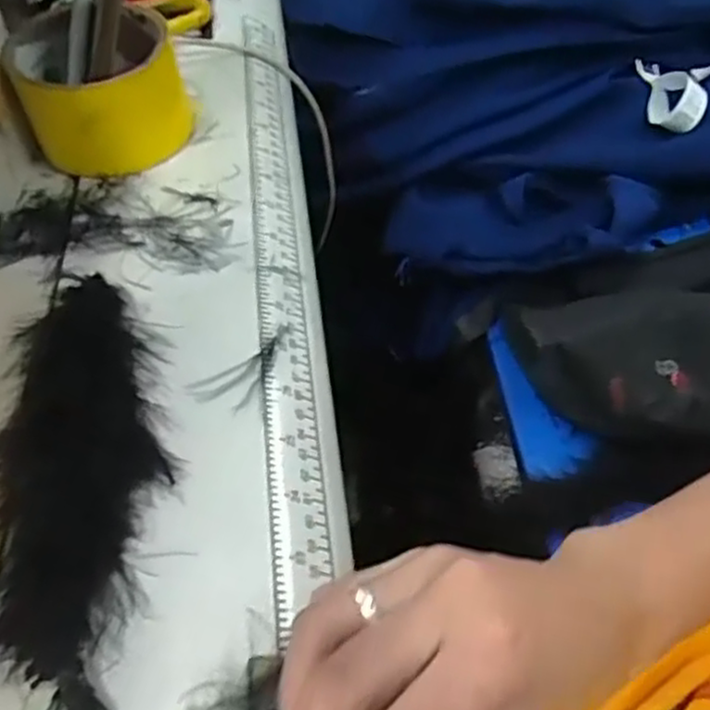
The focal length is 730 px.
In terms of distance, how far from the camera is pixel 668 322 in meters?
0.612

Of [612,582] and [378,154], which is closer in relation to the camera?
[612,582]

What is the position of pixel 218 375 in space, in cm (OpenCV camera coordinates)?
(-5.8, 0.9, 31.5)

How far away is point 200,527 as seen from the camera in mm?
273

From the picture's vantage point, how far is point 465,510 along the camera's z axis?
3.654ft

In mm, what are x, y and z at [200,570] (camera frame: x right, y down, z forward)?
(-53, 75, 261)

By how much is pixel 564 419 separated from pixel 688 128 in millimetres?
358

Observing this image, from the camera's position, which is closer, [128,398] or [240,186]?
[128,398]

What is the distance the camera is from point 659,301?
632 millimetres

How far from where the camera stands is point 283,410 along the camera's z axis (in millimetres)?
309

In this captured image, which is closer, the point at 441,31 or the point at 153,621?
the point at 153,621

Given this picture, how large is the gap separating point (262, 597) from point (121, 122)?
256 millimetres

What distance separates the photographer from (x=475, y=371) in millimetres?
1152

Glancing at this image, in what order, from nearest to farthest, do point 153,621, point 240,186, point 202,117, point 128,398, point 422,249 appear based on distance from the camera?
point 153,621
point 128,398
point 240,186
point 202,117
point 422,249

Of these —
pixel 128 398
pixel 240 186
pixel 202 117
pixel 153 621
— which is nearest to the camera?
pixel 153 621

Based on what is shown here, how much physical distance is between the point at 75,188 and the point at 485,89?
1.741 feet

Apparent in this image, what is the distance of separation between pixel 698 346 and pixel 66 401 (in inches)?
19.54

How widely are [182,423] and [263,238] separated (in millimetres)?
117

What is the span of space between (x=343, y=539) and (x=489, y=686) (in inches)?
4.03

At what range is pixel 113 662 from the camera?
0.783ft

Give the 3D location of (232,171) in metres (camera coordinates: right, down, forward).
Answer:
(-0.067, -0.101, 0.405)

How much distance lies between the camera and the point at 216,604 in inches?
9.93

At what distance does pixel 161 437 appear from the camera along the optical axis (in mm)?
296
